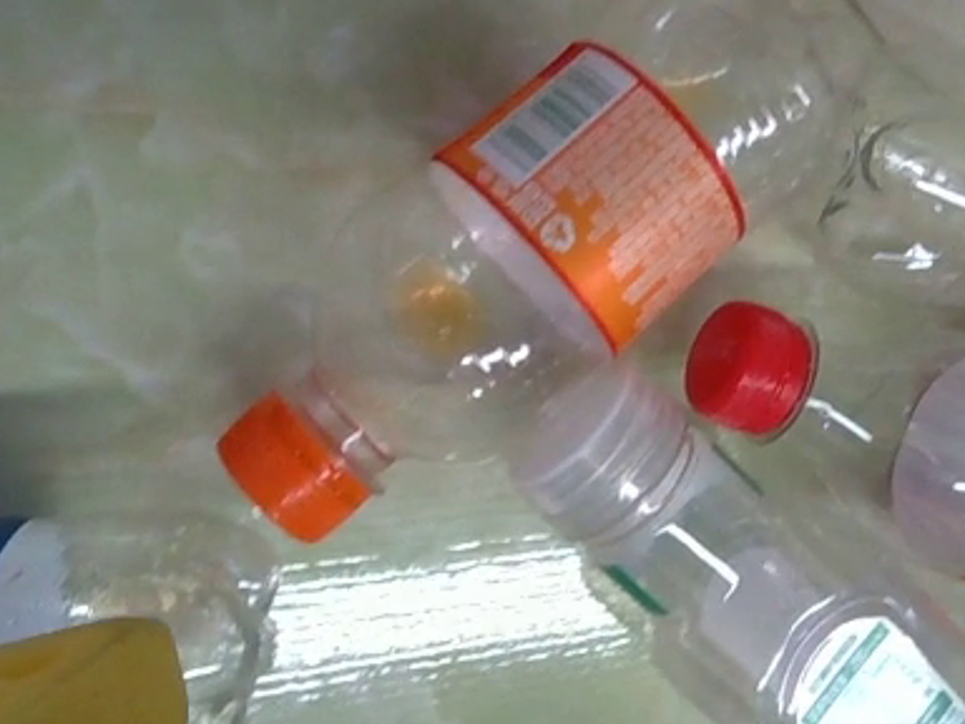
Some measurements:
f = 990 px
Measure the width of the red cap at 750,363 from the image. Answer in millimetres.
Answer: 29 millimeters
Depth estimate for the red cap at 750,363, please. Answer in millimetres.
Answer: 227 millimeters
What distance is the white-labelled bottle at 795,629 from the camera at, in millimetres?
Answer: 230 millimeters
